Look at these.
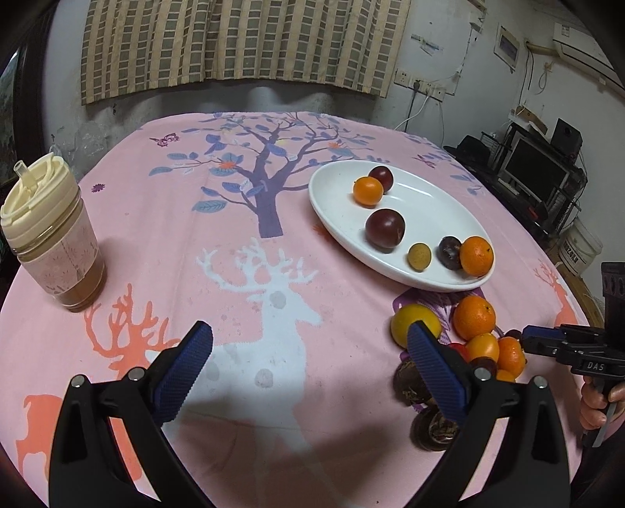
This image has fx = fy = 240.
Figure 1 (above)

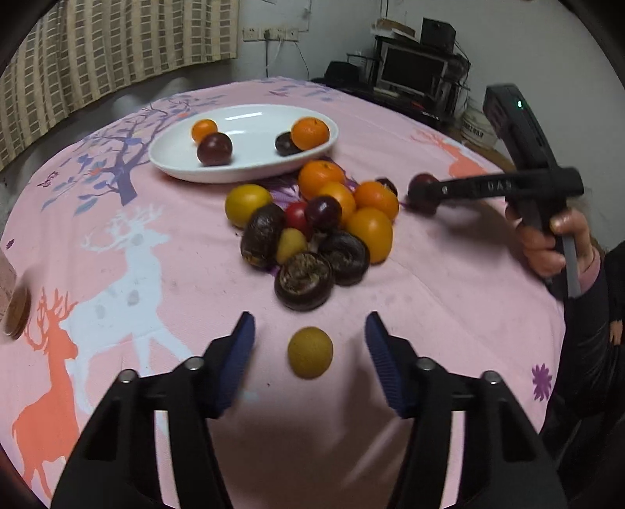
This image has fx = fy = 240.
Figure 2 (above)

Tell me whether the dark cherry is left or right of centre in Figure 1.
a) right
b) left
a) right

